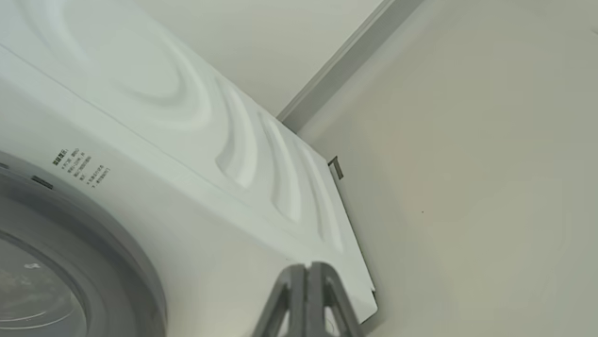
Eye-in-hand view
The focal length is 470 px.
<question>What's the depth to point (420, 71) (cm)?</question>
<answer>95.9 cm</answer>
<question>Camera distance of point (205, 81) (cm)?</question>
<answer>72.3 cm</answer>
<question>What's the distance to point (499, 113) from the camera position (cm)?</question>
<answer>72.0 cm</answer>
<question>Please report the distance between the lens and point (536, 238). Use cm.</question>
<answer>55.0 cm</answer>
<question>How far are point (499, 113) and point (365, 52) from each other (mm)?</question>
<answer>535 mm</answer>
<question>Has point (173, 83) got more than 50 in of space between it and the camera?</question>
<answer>Nope</answer>
